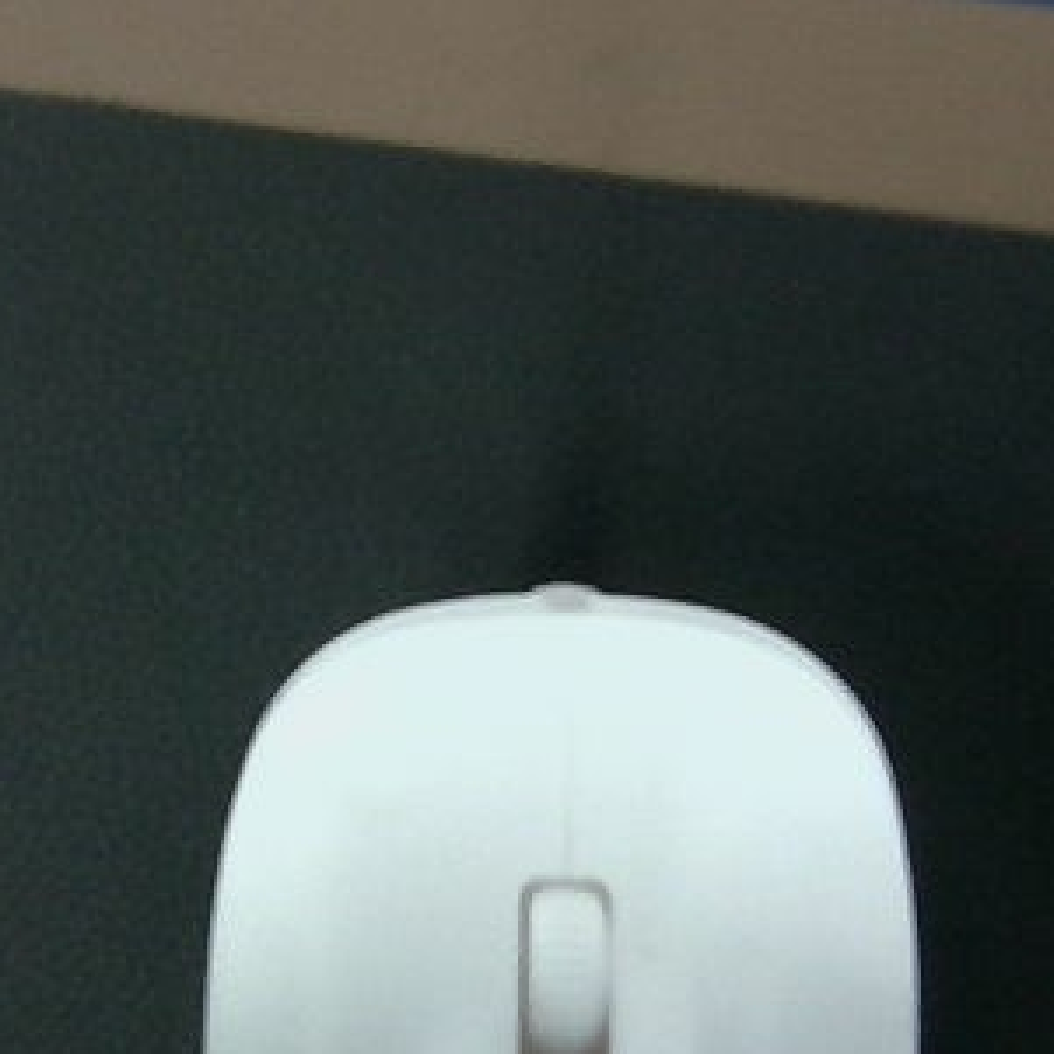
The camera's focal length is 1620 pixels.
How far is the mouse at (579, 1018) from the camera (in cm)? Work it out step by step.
True size ≈ 6.1 cm
Edge pixels: (208, 1018), (915, 1018)
Size in pixels = 915 - 208 = 707 px
Distance = focal length × true size / size in pixels = 1620 × 6.1 / 707 = 14.0 cm
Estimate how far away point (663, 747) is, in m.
0.14
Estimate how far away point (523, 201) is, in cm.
16.2
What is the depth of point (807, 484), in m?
0.17
